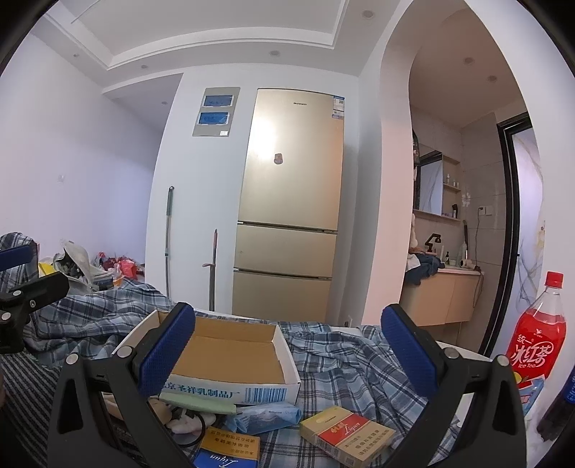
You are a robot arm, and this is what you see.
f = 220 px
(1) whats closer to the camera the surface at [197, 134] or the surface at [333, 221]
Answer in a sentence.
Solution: That's the surface at [333, 221].
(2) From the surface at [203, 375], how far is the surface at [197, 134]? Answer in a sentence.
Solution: I get 1.82 m.
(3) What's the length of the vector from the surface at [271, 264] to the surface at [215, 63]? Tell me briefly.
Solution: Roughly 1.97 m.
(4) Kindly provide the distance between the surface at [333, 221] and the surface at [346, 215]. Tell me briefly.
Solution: About 0.58 m, straight-line.
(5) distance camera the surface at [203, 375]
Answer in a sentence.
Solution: The camera is 0.26 m from the surface at [203, 375].
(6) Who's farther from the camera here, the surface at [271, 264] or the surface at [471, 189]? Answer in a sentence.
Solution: That's the surface at [471, 189].
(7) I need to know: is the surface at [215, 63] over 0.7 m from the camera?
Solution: yes
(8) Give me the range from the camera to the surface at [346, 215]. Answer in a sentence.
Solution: The surface at [346, 215] sits about 1.66 m away.
